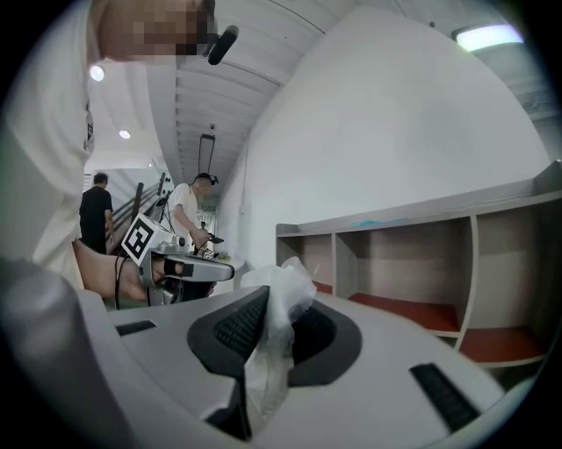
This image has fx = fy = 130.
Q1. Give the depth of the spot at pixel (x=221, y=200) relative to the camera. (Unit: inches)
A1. 139.0in.

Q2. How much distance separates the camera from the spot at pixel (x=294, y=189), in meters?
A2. 0.741m.

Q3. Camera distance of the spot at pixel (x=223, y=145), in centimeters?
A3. 199.1cm.

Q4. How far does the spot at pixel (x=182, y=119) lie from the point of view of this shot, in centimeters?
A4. 130.6cm.

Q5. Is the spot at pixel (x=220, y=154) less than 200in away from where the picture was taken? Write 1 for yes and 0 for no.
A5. 1

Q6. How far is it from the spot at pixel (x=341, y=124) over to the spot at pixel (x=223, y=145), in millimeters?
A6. 2176mm.

